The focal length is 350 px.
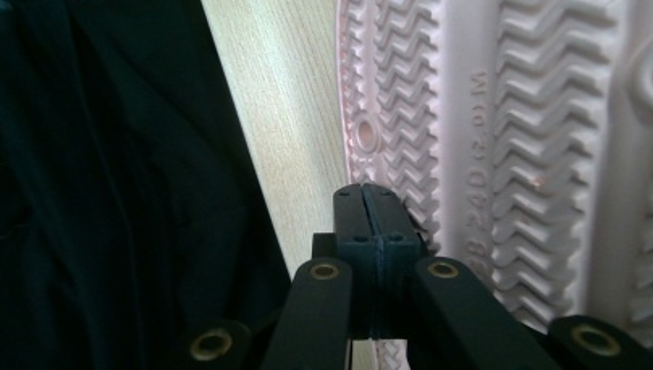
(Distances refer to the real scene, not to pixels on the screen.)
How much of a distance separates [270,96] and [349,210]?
3.31 inches

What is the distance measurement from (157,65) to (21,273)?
0.14 metres

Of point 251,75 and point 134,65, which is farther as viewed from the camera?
point 134,65

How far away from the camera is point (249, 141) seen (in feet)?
0.52

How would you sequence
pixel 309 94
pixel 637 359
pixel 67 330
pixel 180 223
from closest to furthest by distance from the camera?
pixel 637 359
pixel 309 94
pixel 67 330
pixel 180 223

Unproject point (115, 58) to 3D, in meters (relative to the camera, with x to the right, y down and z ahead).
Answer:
(-0.138, -0.083, 0.232)

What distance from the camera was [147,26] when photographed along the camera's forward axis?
0.23 metres

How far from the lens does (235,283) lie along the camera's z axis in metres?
0.22

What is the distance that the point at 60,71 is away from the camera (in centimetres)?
21.4

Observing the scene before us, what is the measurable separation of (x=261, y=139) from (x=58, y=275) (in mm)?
127

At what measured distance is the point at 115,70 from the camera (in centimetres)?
22.9

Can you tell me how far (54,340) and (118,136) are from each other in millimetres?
114

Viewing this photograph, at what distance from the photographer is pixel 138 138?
0.718 feet

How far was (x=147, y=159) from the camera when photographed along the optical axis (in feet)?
0.71

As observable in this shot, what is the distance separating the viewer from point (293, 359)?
5.0 cm

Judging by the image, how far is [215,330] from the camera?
0.06 metres

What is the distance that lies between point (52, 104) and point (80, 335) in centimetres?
12.8

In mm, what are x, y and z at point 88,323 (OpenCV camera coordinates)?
(-120, 70, 177)

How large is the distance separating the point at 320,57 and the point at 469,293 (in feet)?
0.40

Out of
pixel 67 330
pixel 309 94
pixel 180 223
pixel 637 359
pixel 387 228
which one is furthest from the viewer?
pixel 180 223

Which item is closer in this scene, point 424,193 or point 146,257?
point 424,193

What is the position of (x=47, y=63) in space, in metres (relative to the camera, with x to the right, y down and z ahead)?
(-0.168, -0.073, 0.214)
